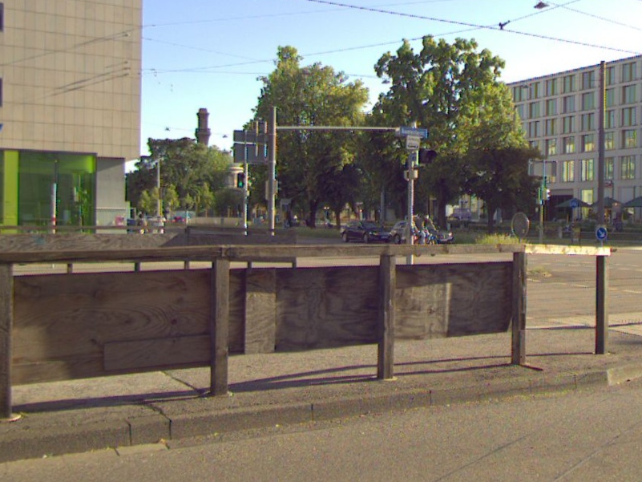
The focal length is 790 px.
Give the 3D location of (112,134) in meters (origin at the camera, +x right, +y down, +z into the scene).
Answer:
(-10.09, -5.04, 39.33)

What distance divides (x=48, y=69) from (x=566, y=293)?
30.6m

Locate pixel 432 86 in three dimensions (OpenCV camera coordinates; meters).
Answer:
(9.63, -12.77, 66.72)

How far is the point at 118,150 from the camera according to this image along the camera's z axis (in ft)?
129

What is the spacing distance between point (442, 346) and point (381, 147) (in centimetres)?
6285

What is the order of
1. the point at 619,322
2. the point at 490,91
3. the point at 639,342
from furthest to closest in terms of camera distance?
the point at 490,91 > the point at 619,322 > the point at 639,342

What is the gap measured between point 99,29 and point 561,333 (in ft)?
113

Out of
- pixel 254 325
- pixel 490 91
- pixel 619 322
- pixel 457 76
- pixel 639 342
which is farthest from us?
pixel 457 76

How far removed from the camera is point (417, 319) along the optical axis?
6.71m

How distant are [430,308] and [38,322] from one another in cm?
312

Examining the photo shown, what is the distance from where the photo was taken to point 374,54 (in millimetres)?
65967

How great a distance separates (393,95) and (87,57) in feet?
106

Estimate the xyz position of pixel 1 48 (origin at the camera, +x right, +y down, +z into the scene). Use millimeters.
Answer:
(-14497, -8489, 37012)

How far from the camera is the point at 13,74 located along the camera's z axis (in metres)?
37.3

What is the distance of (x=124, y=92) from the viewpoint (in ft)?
130

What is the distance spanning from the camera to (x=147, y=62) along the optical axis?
38.1m

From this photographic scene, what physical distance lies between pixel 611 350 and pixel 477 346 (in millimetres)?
1323

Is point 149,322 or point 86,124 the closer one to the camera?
point 149,322

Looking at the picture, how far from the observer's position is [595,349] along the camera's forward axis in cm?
768

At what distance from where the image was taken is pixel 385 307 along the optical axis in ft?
21.2

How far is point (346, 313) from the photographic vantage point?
6.38 meters

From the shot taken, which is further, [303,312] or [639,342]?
[639,342]

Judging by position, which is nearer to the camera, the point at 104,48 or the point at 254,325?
the point at 254,325
